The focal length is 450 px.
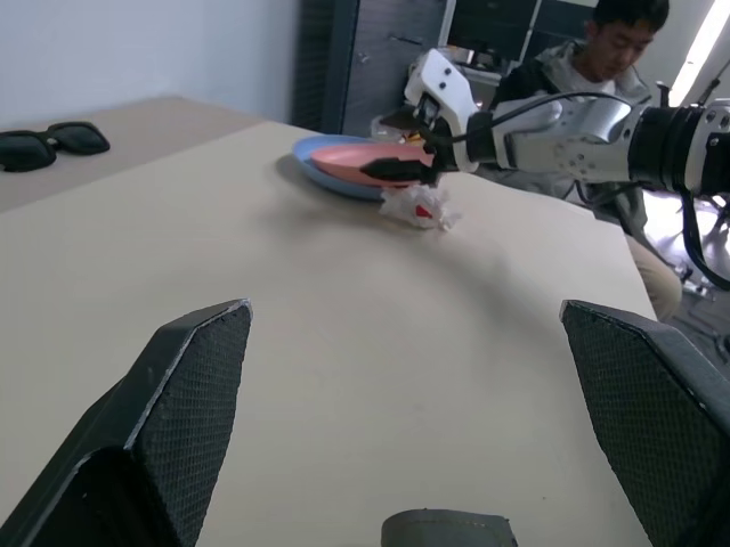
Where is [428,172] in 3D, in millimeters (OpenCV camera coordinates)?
(67, -110, 481)

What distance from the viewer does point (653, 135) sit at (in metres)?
0.343

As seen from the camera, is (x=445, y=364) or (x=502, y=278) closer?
(x=445, y=364)

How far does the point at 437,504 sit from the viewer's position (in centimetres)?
22.7

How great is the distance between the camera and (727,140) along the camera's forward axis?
31.4 centimetres

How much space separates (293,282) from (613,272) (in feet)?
1.191

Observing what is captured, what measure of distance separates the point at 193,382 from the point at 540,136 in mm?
393

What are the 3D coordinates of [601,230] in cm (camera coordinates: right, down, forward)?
(32.5, -6.1, 61.4)

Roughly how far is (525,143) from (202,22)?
69.0 cm

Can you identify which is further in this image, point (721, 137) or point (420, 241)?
point (420, 241)

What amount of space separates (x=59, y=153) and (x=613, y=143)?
579 mm

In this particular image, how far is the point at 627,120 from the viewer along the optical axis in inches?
14.09

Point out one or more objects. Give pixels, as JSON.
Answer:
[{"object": "pink plate", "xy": [366, 157]}, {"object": "blue plate", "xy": [305, 153]}]

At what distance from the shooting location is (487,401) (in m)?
0.296

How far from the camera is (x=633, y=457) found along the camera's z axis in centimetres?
7.5

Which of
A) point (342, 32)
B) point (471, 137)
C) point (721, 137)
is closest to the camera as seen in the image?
point (721, 137)

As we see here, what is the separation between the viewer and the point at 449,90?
16.29 inches

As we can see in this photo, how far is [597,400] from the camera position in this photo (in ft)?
0.286
